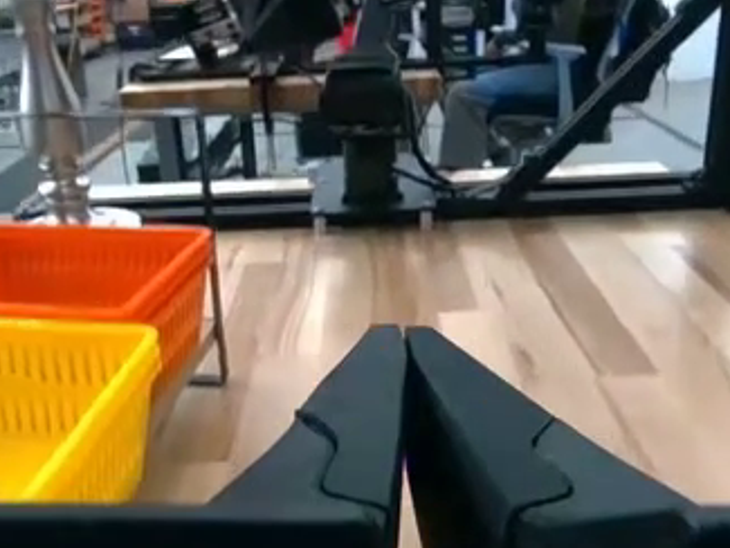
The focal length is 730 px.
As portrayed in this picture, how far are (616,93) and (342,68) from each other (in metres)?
0.276

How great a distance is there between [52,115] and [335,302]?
0.986 feet

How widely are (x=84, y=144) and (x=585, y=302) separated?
0.462 meters

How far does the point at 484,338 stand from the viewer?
0.536 metres

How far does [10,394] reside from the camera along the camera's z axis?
1.116ft

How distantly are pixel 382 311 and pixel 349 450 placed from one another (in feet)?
1.685

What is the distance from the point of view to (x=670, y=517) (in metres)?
0.039

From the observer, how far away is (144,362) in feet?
1.016

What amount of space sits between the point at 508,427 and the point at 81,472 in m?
0.224

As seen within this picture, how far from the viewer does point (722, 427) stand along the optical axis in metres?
0.426

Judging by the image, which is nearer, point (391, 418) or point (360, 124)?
point (391, 418)

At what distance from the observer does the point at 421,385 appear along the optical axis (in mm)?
86

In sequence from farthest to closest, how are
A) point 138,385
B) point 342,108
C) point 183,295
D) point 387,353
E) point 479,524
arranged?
1. point 342,108
2. point 183,295
3. point 138,385
4. point 387,353
5. point 479,524

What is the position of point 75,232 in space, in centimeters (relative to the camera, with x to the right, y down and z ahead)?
(-17.6, -2.5, 43.6)

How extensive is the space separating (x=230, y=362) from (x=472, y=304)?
198mm

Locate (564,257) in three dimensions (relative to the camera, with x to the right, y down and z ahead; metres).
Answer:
(0.181, -0.016, 0.664)

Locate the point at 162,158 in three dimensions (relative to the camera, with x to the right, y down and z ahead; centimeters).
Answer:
(-51.6, -29.6, 183.1)

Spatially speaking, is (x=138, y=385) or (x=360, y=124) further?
(x=360, y=124)

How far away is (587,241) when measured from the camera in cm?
69.6

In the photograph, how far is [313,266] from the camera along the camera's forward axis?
0.670 meters

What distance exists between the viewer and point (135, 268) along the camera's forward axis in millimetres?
437

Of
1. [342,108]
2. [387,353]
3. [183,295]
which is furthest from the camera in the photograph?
[342,108]

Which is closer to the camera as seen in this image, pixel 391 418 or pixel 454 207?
pixel 391 418
